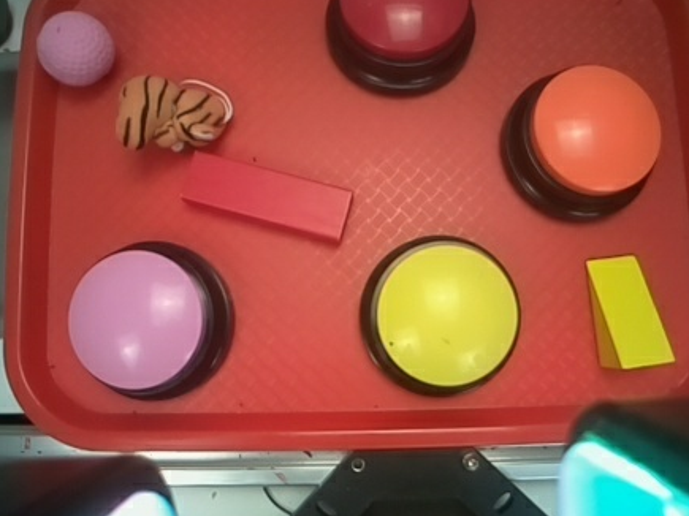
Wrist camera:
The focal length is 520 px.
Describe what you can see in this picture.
A red tray holds four round buttons with black bases, a small ball, a striped toy animal, a red block and a yellow wedge.
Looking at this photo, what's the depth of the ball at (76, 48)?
approx. 28.4 cm
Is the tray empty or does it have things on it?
It has things on it
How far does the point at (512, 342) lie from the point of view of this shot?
approx. 25.9 cm
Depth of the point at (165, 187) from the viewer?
approx. 30.4 cm
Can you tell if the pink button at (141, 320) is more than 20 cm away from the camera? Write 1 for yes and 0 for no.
1
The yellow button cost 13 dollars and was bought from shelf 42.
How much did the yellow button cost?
13 dollars
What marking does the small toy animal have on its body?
Dark stripes
